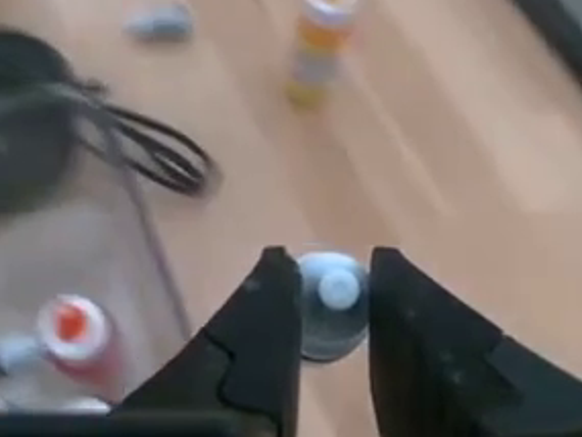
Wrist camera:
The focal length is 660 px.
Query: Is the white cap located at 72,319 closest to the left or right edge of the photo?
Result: left
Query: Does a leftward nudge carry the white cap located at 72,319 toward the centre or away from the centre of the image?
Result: away from the centre
